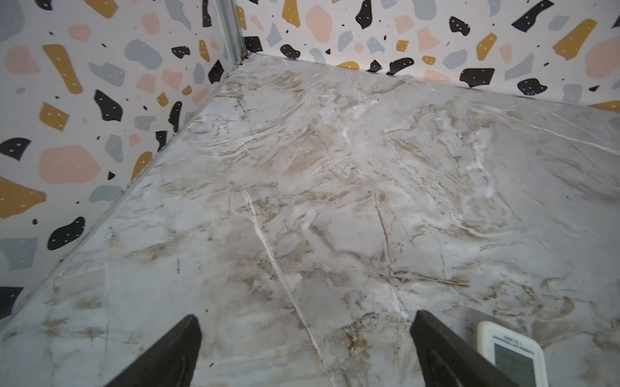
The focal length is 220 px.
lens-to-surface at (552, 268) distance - 24.1 centimeters
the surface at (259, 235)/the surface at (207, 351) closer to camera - the surface at (207, 351)
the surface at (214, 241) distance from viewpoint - 26.4 centimeters
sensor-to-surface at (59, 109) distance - 27.3 centimeters
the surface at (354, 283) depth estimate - 23.6 centimeters
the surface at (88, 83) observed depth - 29.3 centimeters
